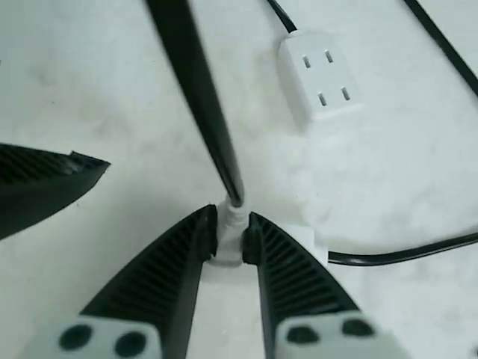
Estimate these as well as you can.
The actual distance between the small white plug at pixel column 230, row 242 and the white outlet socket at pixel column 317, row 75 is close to 9.4 centimetres.
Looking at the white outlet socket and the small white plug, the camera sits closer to the small white plug.
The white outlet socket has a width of 3.4 centimetres.
